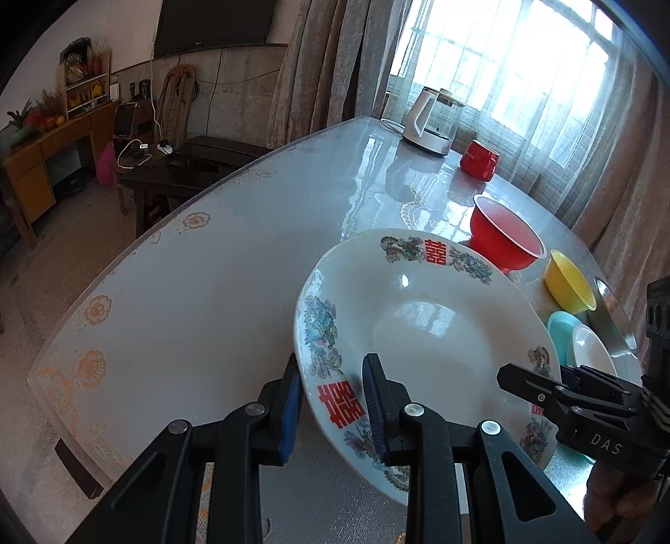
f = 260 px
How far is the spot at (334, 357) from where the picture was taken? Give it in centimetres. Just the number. 12.2
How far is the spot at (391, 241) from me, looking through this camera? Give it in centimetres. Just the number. 18.6
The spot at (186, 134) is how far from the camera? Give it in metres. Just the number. 1.220
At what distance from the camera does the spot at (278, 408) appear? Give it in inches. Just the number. 3.2
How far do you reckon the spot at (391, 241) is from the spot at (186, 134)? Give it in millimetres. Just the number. 1722
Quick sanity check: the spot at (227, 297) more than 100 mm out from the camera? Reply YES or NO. YES
